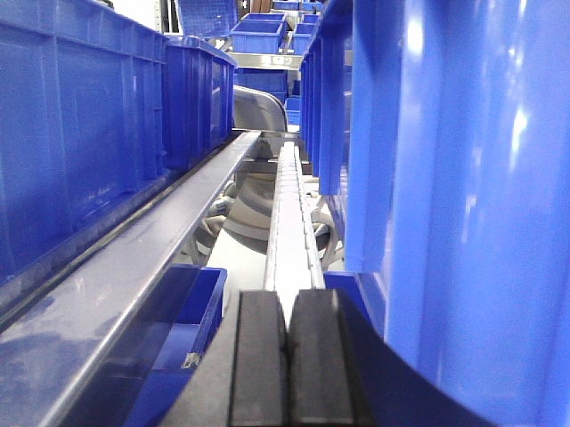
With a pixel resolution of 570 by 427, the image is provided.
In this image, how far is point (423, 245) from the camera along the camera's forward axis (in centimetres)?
19.0

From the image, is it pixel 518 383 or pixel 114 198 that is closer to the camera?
pixel 518 383

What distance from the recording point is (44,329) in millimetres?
212

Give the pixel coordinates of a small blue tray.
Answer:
(183, 315)

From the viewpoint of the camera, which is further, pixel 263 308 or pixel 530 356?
pixel 530 356

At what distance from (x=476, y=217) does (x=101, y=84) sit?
294 millimetres

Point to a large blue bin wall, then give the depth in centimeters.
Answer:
(463, 178), 17.6 centimeters

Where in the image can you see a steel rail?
(134, 258)

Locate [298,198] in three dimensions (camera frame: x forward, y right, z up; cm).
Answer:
(49.5, 1.6, 0.0)

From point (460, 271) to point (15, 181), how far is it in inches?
9.36

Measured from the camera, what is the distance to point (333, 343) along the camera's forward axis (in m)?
0.088

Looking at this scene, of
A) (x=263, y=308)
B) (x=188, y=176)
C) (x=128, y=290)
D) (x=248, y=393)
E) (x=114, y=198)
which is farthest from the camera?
(x=188, y=176)

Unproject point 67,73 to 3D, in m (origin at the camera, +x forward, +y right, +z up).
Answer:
(0.287, -0.140, 0.081)

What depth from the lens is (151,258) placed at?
288 millimetres

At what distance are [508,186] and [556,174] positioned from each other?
0.016 metres

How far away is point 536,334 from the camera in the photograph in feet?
0.566

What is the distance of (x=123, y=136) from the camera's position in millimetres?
404

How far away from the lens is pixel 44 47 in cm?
25.9

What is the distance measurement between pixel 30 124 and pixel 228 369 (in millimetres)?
235

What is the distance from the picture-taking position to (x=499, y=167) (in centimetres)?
16.3
